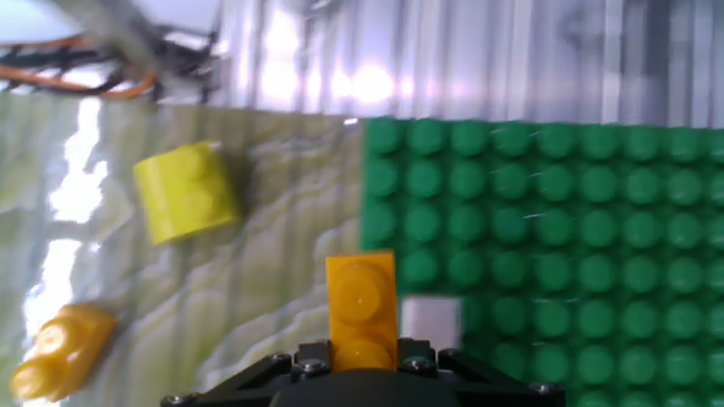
The depth of the point at <34, 256> is 448 mm.
From the lens, the point at <140, 93> is about 457 mm away.
Looking through the camera, the point at <239, 21> is about 468 mm away.
The distance from the camera to the point at <609, 39> is 473 mm.
Looking through the camera, the point at <36, 194> is about 452 mm away.
The point at <495, 225> has a depth from the camera of 395 mm.
